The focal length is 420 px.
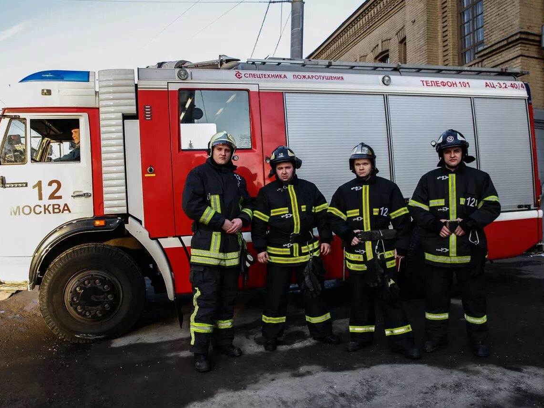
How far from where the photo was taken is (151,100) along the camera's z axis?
430cm

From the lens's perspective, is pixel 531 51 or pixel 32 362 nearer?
pixel 32 362

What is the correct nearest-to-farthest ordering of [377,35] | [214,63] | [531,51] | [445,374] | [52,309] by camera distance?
1. [445,374]
2. [52,309]
3. [214,63]
4. [531,51]
5. [377,35]

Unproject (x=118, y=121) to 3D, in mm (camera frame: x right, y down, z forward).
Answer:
(-1561, -836, 4212)

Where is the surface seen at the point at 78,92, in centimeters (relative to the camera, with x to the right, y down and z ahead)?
(-198, -114, 423)

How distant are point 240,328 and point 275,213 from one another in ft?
5.09

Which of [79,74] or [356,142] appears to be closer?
[79,74]

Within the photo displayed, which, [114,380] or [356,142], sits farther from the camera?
[356,142]

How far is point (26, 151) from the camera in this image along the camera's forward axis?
4.15 m

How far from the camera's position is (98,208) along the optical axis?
4.24m

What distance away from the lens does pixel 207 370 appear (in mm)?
3505

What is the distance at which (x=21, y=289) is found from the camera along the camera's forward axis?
421 centimetres

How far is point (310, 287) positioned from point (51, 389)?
229 cm

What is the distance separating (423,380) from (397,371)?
0.73 ft

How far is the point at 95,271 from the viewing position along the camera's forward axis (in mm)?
4151

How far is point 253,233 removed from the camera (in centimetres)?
396

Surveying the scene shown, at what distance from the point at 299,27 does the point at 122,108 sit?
18.1ft

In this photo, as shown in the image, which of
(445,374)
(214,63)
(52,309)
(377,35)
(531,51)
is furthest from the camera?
(377,35)

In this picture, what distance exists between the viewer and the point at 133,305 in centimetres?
424

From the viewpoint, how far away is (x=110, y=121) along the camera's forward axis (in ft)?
13.8

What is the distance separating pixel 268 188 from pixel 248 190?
1.64 ft

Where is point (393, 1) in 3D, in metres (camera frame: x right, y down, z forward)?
(3.78, -6.35, 13.24)

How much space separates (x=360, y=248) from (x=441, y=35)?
33.4 feet
